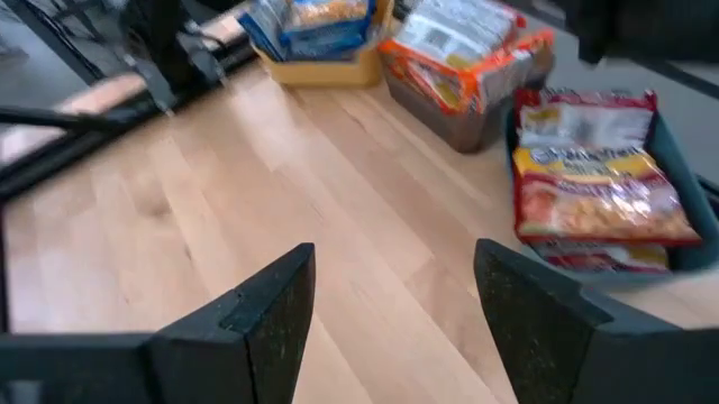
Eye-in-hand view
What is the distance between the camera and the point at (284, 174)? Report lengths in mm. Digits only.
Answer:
505
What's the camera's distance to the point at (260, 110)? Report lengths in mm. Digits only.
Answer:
582
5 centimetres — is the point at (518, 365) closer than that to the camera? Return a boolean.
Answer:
false
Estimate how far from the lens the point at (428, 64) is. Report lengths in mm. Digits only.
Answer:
433
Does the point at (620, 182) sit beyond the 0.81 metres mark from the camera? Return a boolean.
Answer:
false
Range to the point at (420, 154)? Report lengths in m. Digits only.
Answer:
0.482
